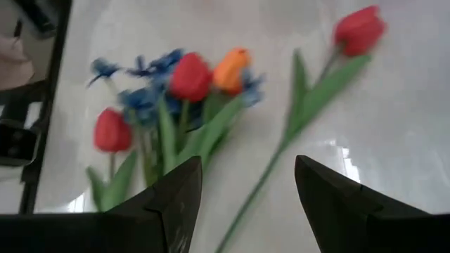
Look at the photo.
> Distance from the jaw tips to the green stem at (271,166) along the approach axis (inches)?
3.4 inches
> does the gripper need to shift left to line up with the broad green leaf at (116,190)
Yep
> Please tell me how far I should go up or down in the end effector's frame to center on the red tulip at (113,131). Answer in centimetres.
2.7 centimetres down
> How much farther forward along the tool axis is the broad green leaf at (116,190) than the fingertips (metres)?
0.089 metres
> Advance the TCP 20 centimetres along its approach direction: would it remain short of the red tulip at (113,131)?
Nope
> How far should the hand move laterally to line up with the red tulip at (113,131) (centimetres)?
12.4 centimetres to the left
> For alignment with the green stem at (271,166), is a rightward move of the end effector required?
Yep
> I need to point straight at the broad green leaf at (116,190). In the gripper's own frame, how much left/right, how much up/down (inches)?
4.7 inches to the left, 3.1 inches down
